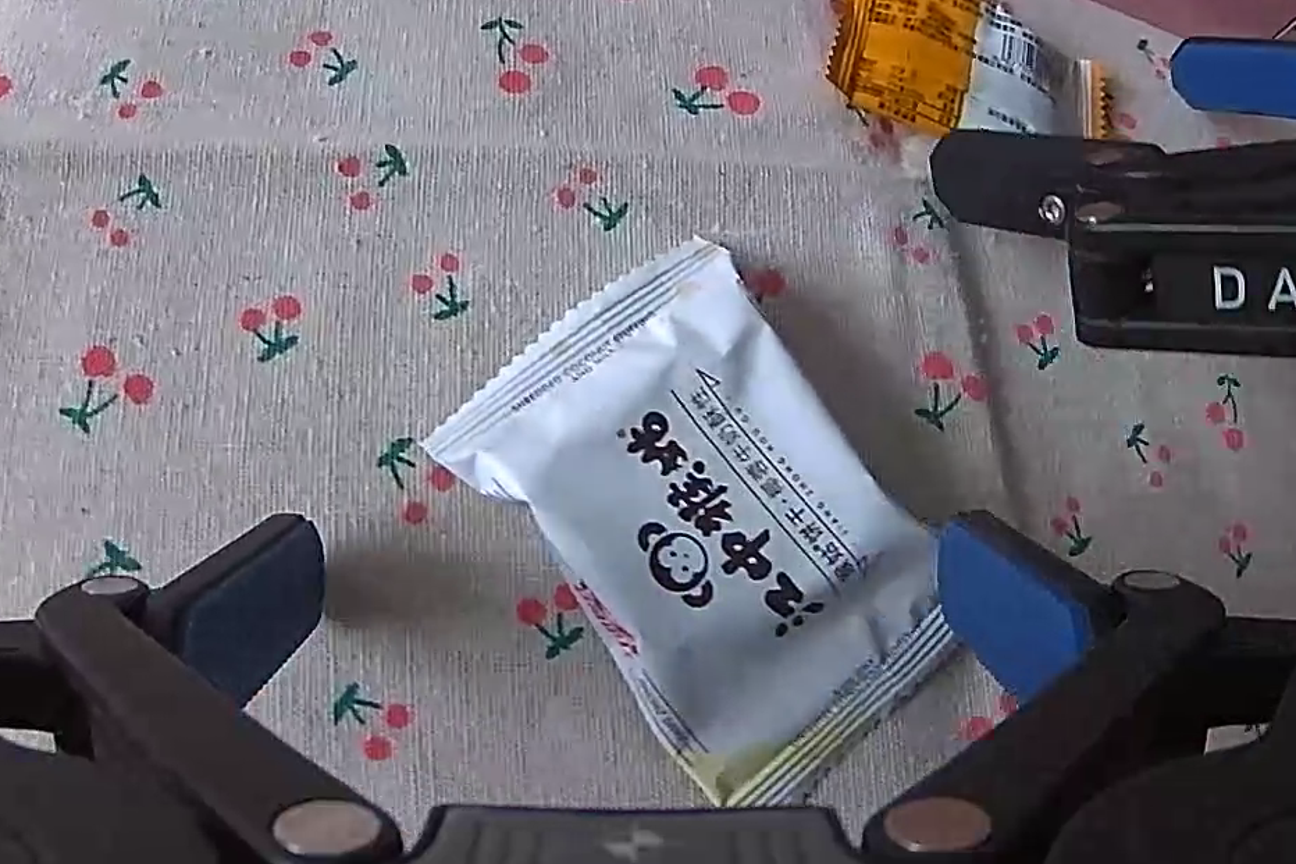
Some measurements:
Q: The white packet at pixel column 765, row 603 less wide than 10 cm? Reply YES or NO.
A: YES
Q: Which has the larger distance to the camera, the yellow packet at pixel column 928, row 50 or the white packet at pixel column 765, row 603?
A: the yellow packet
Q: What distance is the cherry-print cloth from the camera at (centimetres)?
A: 17.6 cm
